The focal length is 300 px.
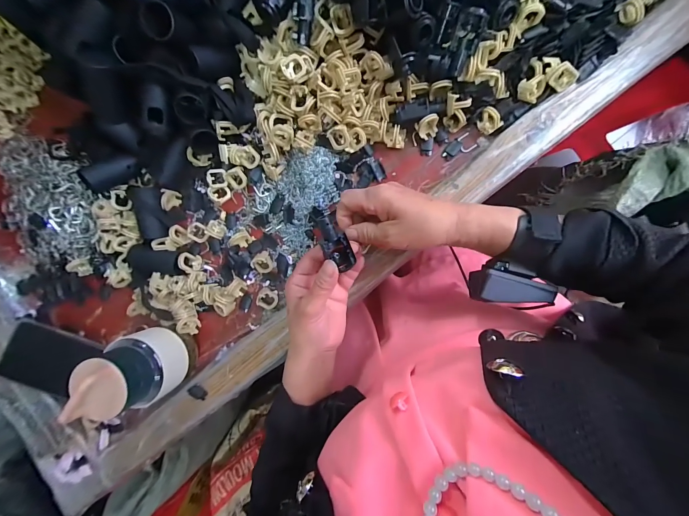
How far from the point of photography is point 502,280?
0.262 meters

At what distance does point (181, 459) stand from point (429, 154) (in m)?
0.808

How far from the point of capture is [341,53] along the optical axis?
1.013 feet

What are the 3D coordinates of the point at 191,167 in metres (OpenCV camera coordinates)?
(-0.187, -0.111, 0.364)

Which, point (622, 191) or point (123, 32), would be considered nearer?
point (123, 32)

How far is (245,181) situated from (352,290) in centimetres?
18.3

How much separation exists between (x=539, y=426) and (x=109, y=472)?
519mm

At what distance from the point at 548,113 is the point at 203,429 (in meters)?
0.884

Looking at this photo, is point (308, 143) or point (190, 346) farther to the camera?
point (190, 346)

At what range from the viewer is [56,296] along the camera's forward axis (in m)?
0.402

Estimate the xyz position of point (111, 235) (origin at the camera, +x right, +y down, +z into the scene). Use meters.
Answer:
(-0.286, -0.028, 0.367)

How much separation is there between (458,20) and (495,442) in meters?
0.345

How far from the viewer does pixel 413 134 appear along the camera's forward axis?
34.2cm

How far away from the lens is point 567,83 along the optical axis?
304 millimetres

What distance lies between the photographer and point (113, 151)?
35.4 cm

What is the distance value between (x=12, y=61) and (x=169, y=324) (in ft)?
1.257

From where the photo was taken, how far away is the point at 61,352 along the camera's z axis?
0.471m

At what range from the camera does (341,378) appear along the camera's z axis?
1.196ft

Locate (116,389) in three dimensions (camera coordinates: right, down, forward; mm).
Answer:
(-211, 122, 277)

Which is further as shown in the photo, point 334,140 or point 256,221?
point 256,221

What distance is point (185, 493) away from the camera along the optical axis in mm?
796
